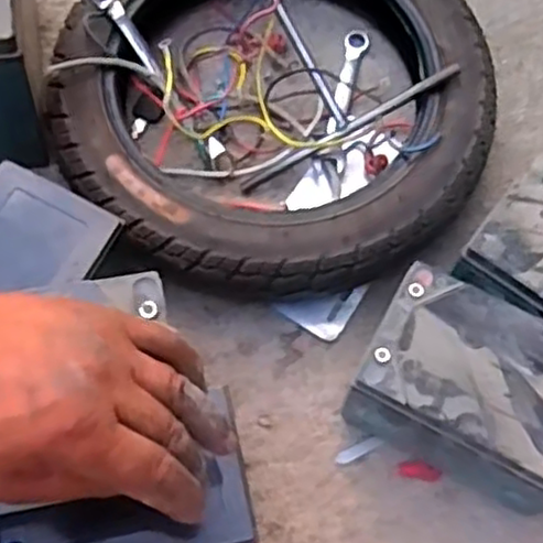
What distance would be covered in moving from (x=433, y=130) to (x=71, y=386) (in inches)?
15.14

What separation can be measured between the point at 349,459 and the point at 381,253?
15.3 cm

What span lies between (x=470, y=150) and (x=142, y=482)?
37.6 cm

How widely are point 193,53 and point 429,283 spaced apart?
12.77 inches

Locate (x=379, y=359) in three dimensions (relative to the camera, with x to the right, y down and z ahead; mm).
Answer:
(69, 56, 496)

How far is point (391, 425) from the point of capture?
527 mm

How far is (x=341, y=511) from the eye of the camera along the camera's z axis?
0.559m

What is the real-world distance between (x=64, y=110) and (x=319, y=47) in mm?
241

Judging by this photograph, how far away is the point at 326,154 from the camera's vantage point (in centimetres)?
63.9

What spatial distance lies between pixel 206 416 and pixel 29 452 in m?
0.091

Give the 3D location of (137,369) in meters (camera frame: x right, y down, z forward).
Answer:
(-0.062, 0.045, 0.354)

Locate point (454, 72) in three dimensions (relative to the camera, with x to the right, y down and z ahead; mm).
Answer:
(143, -157, 605)

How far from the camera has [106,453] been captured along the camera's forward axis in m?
0.324

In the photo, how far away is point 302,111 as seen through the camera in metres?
0.672

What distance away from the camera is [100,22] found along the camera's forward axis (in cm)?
61.5

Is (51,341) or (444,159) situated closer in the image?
(51,341)

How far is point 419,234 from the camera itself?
1.878 ft

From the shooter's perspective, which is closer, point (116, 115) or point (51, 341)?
point (51, 341)

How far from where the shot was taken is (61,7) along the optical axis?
69.2 cm

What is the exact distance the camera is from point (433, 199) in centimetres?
57.4
